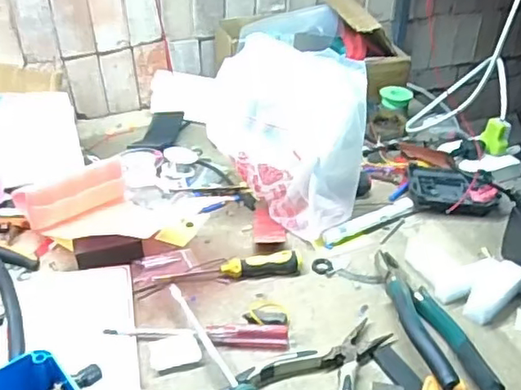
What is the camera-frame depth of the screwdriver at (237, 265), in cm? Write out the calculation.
Edge pixels: (154, 277), (301, 267)
Physical span across the view ≈ 15.9 cm
Apparent span = √((301 − 154)² + (277 − 267)²) = 147 px
Focal length ≈ 590 px
Depth = focal length × physical span / apparent span = 590 × 15.9 / 147 = 63.8 cm
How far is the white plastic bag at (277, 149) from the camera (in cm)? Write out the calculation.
Edge pixels: (257, 32), (257, 231)
Physical span across the view ≈ 23.6 cm
Apparent span = 231 − 32 = 199 px
Depth = focal length × physical span / apparent span = 590 × 23.6 / 199 = 70.0 cm
